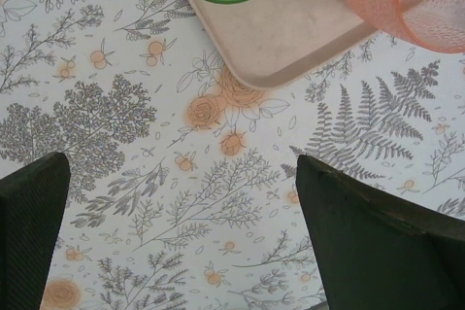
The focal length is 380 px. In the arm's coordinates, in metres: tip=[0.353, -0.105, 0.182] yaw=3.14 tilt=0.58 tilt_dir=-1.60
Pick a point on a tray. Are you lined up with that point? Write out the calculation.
Tray: at (271, 39)
Where the gripper would land: (179, 75)
Offset right in the picture ~ 0.074 m
Offset up in the picture ~ 0.030 m
Picture right, in the arm's axes = (cos(yaw), sin(yaw)) = (cos(3.14), sin(3.14)) = (-1.000, 0.002)
Picture up, in the arm's axes = (-sin(yaw), cos(yaw)) = (-0.002, -1.000)
Move = offset right * picture right + offset up * picture up = 0.074 * (-1.000, 0.002) + 0.030 * (-0.002, -1.000) = (-0.074, -0.030) m
Goal = tip + move = (0.353, -0.105) + (-0.074, -0.030) = (0.279, -0.135) m
Length of the move = sqrt((-0.074)**2 + (-0.030)**2) = 0.080 m
Lined up (within 0.02 m)? 0.080 >= 0.02, so no
